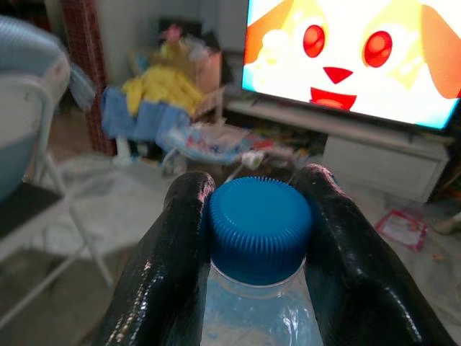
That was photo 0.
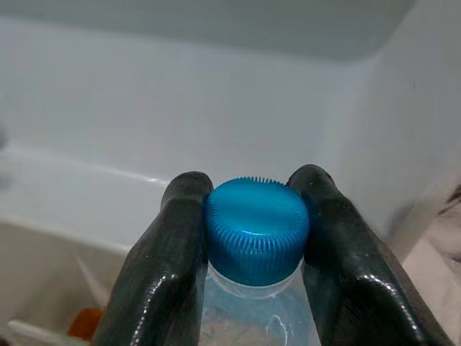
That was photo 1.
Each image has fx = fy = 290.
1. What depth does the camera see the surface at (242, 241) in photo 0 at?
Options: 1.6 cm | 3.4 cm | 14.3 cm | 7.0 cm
7.0 cm
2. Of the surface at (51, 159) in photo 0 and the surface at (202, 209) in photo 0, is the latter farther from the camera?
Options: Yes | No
No
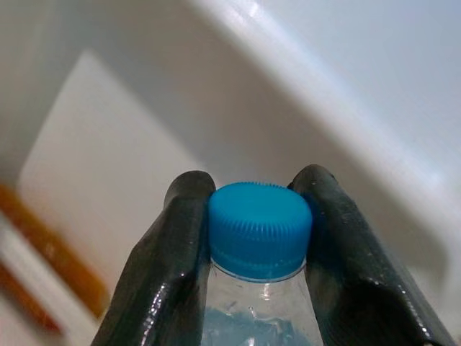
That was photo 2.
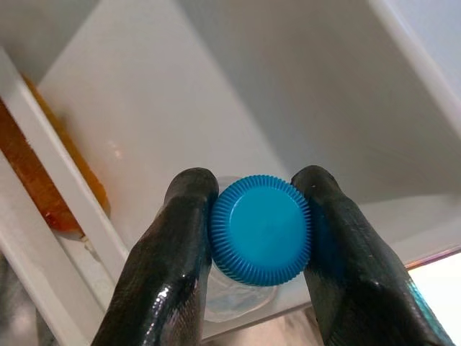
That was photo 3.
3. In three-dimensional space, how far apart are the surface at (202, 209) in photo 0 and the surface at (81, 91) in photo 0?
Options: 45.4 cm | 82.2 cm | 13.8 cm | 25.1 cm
82.2 cm
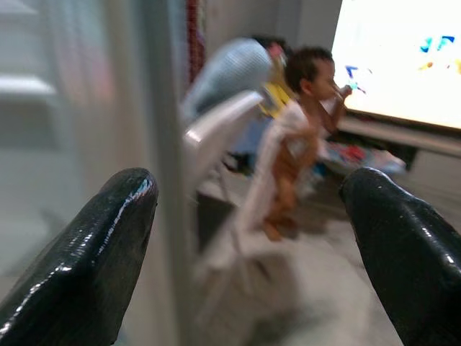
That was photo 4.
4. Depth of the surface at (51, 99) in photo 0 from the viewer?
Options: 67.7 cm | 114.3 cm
67.7 cm
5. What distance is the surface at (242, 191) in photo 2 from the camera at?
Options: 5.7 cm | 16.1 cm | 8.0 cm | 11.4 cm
8.0 cm
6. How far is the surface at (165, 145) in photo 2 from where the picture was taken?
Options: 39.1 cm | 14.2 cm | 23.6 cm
23.6 cm
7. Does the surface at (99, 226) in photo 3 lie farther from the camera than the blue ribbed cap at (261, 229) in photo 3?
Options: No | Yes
Yes
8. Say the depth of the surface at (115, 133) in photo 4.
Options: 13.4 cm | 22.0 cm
22.0 cm
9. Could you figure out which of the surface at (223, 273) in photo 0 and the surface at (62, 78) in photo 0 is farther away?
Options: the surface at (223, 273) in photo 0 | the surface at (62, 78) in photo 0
the surface at (62, 78) in photo 0
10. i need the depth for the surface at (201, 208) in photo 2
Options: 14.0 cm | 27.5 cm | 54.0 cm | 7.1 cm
7.1 cm
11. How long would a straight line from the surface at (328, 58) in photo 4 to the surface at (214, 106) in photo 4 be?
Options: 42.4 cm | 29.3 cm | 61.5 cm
61.5 cm
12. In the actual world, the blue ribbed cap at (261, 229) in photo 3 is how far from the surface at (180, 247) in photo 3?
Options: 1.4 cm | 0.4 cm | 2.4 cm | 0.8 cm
2.4 cm
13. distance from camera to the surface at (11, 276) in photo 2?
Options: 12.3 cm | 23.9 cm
23.9 cm
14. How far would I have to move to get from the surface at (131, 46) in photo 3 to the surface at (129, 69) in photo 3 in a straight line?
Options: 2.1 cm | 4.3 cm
2.1 cm
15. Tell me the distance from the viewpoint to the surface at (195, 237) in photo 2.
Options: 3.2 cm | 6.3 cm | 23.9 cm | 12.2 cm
6.3 cm
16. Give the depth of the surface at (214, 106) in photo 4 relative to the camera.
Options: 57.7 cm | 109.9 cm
57.7 cm
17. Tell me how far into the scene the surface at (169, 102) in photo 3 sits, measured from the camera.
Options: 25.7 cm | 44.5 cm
25.7 cm
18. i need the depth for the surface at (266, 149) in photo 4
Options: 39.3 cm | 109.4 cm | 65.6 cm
109.4 cm
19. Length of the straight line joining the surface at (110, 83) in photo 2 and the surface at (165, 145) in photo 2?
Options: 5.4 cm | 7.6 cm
7.6 cm
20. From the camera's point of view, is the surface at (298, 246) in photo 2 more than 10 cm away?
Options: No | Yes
No
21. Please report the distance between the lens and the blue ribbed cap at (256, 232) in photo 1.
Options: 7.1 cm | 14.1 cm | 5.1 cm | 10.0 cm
7.1 cm
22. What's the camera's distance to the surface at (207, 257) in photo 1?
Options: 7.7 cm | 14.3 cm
7.7 cm
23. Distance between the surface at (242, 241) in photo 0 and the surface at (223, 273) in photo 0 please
1.4 cm
